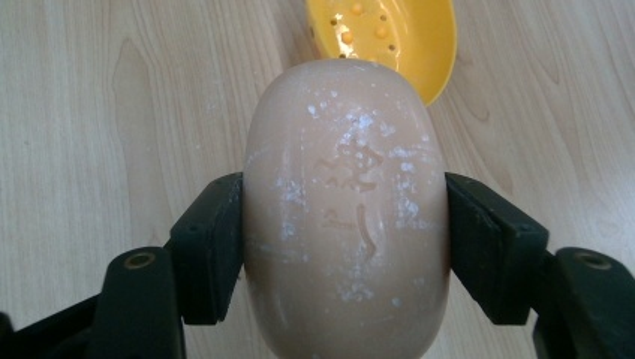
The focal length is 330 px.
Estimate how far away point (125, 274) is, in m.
0.060
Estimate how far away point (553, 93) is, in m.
0.228
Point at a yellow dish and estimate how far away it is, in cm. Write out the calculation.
Position in the image: (396, 33)
Edge pixels: (319, 52), (454, 52)
Apparent span = 454 - 319 = 135 px
True span: about 7.1 cm
Distance from the camera = focal length * true span / apparent span = 330 * 7.1 / 135 = 17.4 cm
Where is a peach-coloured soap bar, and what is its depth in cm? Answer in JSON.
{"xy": [346, 250], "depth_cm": 7.3}
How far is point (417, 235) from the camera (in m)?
0.078
